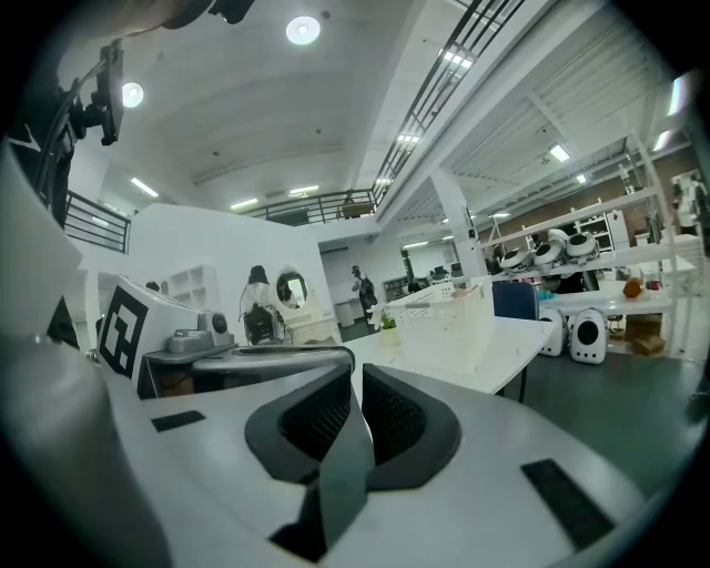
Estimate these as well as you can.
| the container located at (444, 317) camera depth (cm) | 38 |
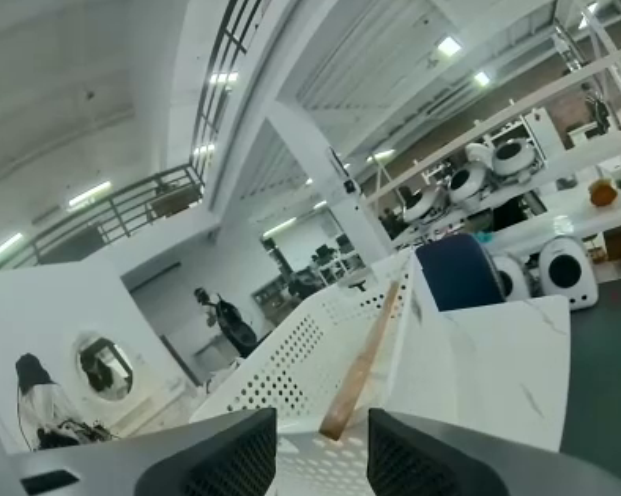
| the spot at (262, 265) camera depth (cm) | 509 |
